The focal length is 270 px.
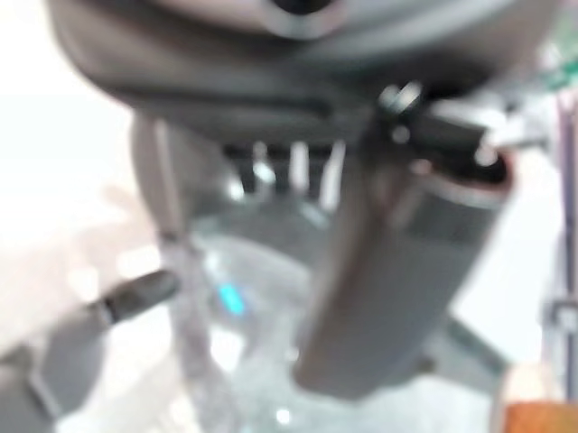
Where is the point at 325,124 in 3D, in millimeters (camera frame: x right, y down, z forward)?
(6, -25, 66)

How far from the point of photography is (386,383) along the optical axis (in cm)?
8.8

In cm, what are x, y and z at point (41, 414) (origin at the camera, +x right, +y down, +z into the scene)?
(-14.4, 10.4, 14.8)

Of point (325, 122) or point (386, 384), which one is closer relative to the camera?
point (325, 122)

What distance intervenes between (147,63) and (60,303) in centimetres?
45.7

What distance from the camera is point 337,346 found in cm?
8.0

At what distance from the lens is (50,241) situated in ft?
1.220

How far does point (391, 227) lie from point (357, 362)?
0.165 ft

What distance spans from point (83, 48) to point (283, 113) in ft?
0.129

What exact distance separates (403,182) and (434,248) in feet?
0.049

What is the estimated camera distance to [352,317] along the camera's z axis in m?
0.069

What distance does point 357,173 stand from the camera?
5.9 cm

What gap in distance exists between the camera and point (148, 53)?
0.049 m

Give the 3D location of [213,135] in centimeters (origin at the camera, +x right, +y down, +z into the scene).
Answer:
(-2.7, -2.8, 8.3)

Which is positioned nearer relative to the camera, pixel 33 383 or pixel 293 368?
pixel 293 368

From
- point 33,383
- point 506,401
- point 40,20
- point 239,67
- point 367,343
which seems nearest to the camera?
point 239,67

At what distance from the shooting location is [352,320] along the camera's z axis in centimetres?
7.0

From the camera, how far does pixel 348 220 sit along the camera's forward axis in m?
0.061

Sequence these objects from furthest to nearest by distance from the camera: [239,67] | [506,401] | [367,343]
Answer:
[506,401], [367,343], [239,67]

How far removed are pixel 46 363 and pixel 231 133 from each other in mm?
188

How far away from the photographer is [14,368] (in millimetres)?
150

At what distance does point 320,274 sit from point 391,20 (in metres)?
0.056

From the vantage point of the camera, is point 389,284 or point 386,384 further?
point 386,384
